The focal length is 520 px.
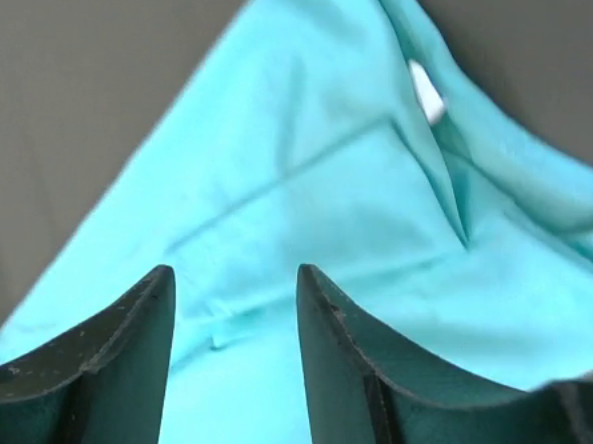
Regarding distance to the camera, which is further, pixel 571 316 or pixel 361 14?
pixel 361 14

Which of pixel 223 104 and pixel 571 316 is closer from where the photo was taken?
pixel 571 316

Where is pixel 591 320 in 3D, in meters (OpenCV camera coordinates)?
(0.117, 0.039, 0.221)

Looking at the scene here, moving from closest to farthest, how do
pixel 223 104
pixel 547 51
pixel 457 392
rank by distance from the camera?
1. pixel 457 392
2. pixel 547 51
3. pixel 223 104

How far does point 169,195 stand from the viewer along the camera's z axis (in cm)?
31.4

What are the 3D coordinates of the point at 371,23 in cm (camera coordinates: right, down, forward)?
(3.4, -9.2, 24.3)

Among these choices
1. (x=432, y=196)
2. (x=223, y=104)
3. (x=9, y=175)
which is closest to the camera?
(x=432, y=196)

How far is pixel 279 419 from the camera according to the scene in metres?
0.298

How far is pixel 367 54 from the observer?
24.8 cm

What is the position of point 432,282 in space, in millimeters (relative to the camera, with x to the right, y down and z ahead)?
(63, 28, 251)

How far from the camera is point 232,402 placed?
0.313 metres

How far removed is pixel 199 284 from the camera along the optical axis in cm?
31.2

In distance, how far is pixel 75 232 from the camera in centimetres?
37.1

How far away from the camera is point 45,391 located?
59 millimetres

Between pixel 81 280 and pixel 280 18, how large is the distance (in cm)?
23.1

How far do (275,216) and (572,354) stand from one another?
149mm

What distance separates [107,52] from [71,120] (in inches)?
2.34

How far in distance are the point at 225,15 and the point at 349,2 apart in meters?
0.074

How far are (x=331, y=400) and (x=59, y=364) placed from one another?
0.152ft

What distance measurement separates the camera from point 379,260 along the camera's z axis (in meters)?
0.261

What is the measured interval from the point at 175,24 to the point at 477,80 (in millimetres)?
173

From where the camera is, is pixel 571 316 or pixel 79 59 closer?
pixel 571 316

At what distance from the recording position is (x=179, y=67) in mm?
301
